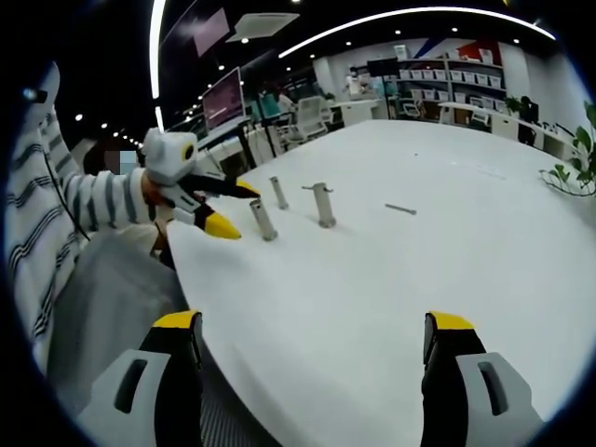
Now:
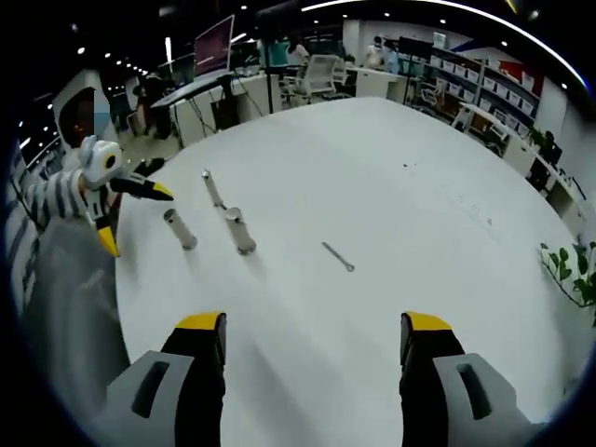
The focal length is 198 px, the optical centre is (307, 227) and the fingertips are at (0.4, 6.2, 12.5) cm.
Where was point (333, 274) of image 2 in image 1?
[403, 219]
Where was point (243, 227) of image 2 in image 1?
[327, 197]
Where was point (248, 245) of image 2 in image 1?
[330, 218]
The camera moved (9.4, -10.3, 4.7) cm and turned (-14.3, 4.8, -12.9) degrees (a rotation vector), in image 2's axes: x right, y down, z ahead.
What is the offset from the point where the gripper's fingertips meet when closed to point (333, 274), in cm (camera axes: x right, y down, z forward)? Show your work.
Same point in image 1: (403, 219)
Lens distortion: small
Without the rotation = (403, 219) rotated by (14.3, -4.8, 12.9) degrees = (391, 190)
Disparity in y = 190 - 274 = -84 px
Pixels from centre = 190 - 227 = -37 px
Depth = (focal length * move down - pixels from centre * move ahead) / disparity = (198 * (-10.3) - (-37) * 4.7) / (-84) = (-2039.4 - (-173.9)) / (-84) = -1865.5 / (-84) = 22.2 cm
Right of the camera ≈ 3.1 cm
Down from the camera ≈ 5.4 cm
From the fingertips = (right, down, depth) - fingertips = (3.1, 5.4, 22.2) - (0.4, 6.2, 12.5) = (2.7, -0.8, 9.7) cm
Between the fingers? no
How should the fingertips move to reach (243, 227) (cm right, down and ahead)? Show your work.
Same point in image 1: (327, 197)
Lens distortion: small
Without the rotation = (327, 197) rotated by (14.3, -4.8, 12.9) degrees = (324, 148)
Disparity in x = 324 - 243 = 81 px
Pixels from centre = 324 - 307 = 17 px
Depth = (focal length * move right - pixels from centre * move ahead) / disparity = (198 * 9.4 - 17 * 4.7) / 81 = (1861.2 - 79.9) / 81 = 1781.3 / 81 = 22.0 cm
Right of the camera ≈ -7.4 cm
Down from the camera ≈ 0.0 cm
From the fingertips = (right, down, depth) - fingertips = (-7.4, 0.0, 22.0) - (0.4, 6.2, 12.5) = (-7.8, -6.2, 9.5) cm
Between the fingers? no
